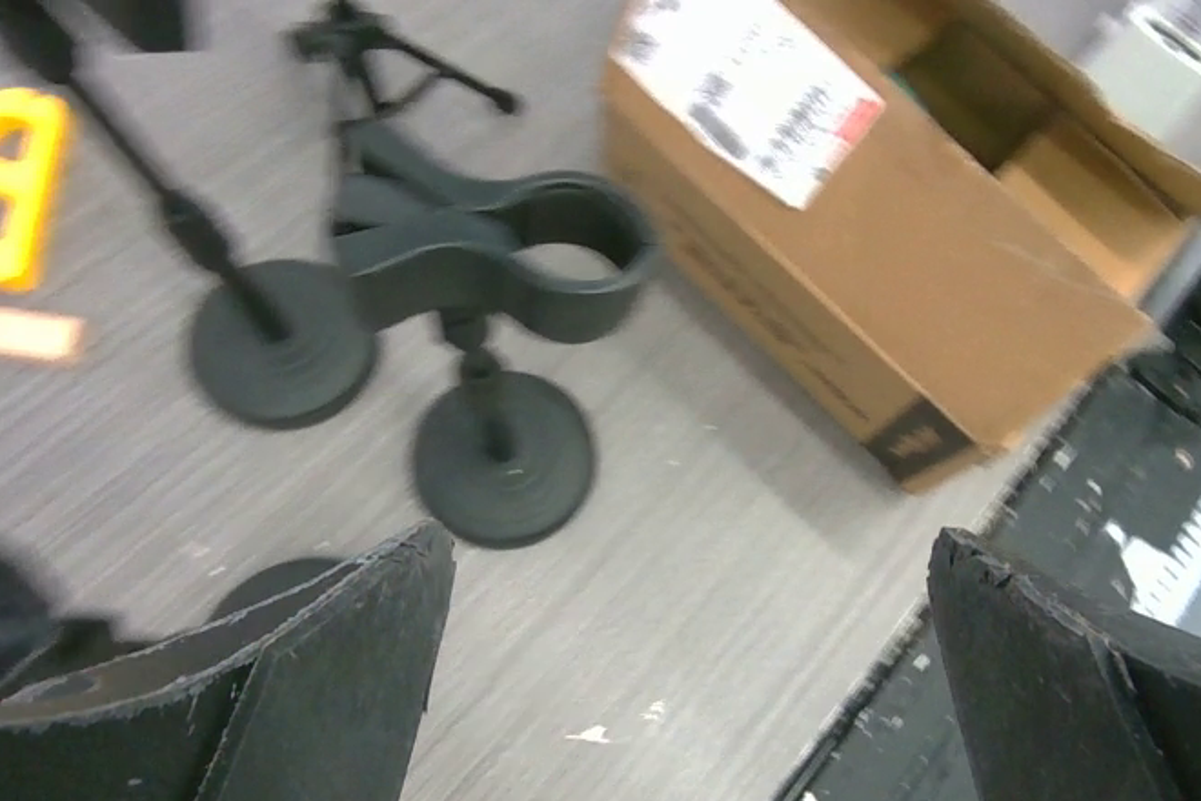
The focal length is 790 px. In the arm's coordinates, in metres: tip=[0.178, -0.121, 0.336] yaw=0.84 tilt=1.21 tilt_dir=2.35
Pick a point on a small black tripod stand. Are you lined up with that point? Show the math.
Small black tripod stand: pixel (282, 350)
Spot straight below the gripper: (619, 655)
Error right in the picture ≈ -0.205 m
Error up in the picture ≈ 0.171 m
Picture right, in the arm's axes = (cos(yaw), sin(yaw)) = (cos(0.84), sin(0.84)) = (0.667, 0.745)
Picture up, in the arm's axes = (-sin(yaw), cos(yaw)) = (-0.745, 0.667)
Move = error right × picture right + error up × picture up = -0.205 × (0.667, 0.745) + 0.171 × (-0.745, 0.667) = (-0.264, -0.039) m
New position = tip + move = (0.178, -0.121) + (-0.264, -0.039) = (-0.086, -0.160) m
Distance to move = √((-0.264)² + (-0.039)²) = 0.267 m
Lined up (within 0.02 m)? 0.267 ≥ 0.02, so no
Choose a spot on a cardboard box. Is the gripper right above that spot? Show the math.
Cardboard box: pixel (938, 292)
Spot straight below the gripper: (619, 655)
Error right in the picture ≈ 0.139 m
Error up in the picture ≈ 0.155 m
Picture right, in the arm's axes = (cos(yaw), sin(yaw)) = (cos(0.84), sin(0.84)) = (0.667, 0.745)
Picture up, in the arm's axes = (-sin(yaw), cos(yaw)) = (-0.745, 0.667)
Move = error right × picture right + error up × picture up = 0.139 × (0.667, 0.745) + 0.155 × (-0.745, 0.667) = (-0.023, 0.207) m
New position = tip + move = (0.178, -0.121) + (-0.023, 0.207) = (0.155, 0.086) m
Distance to move = √((-0.023)² + 0.207²) = 0.208 m
Lined up (within 0.02 m)? 0.208 ≥ 0.02, so no
